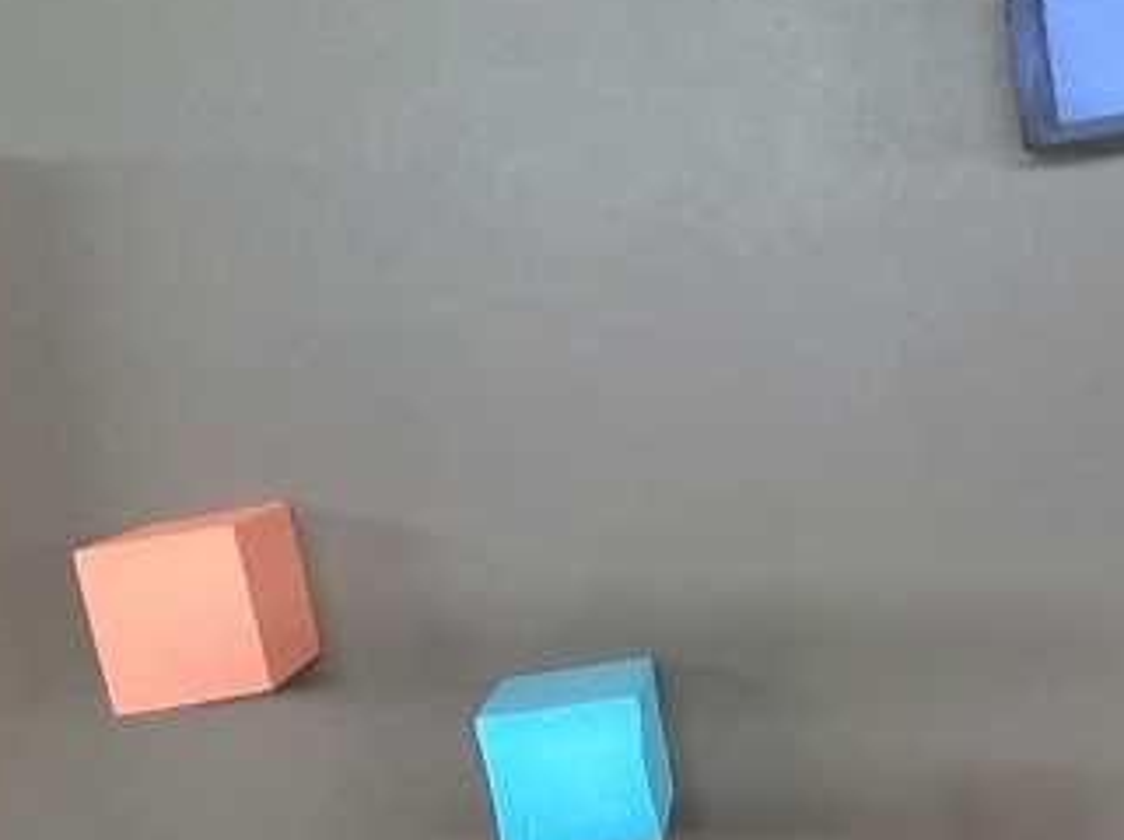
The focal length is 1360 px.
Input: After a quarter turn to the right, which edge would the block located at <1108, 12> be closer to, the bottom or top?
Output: bottom
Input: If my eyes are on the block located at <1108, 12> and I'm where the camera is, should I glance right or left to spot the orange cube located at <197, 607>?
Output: left
